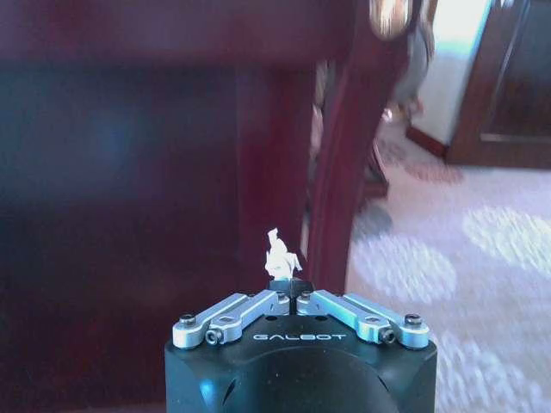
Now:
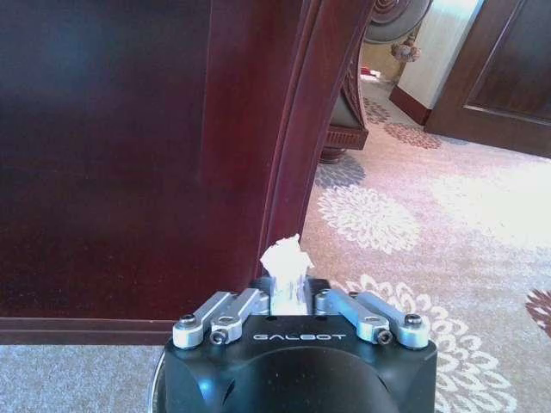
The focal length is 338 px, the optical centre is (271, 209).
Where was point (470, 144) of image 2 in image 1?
[494, 171]
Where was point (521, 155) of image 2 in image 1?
[550, 174]
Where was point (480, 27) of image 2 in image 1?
[481, 65]
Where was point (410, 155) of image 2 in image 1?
[434, 193]
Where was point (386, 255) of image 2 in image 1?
[426, 306]
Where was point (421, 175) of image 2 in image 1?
[449, 214]
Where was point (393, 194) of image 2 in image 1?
[424, 238]
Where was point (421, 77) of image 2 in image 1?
[433, 115]
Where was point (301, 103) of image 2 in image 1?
[330, 209]
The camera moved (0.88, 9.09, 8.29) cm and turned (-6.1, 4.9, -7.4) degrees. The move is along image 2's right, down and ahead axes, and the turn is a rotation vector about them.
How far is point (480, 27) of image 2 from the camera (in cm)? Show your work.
In image 1: (481, 65)
Lens distortion: small
With the camera's turn undone = (481, 65) rotated by (6.1, -4.9, 7.4) degrees = (470, 56)
Disparity in y = 56 − 27 = 29 px
Pixels from centre = 56 − 209 = -153 px
Depth = (focal length × move down − pixels from centre × move ahead) ÷ disparity = (338 × 9.09 − (-153) × 8.29) ÷ 29 = (3072.42 − (-1268.37)) ÷ 29 = 4340.79 ÷ 29 = 149.7 cm
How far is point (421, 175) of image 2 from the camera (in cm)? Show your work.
In image 1: (449, 214)
Lens distortion: small
With the camera's turn undone = (449, 214) rotated by (6.1, -4.9, 7.4) degrees = (414, 199)
Disparity in y = 199 − 175 = 24 px
Pixels from centre = 199 − 209 = -10 px
Depth = (focal length × move down − pixels from centre × move ahead) ÷ disparity = (338 × 9.09 − (-10) × 8.29) ÷ 24 = (3072.42 − (-82.9)) ÷ 24 = 3155.32 ÷ 24 = 131.5 cm
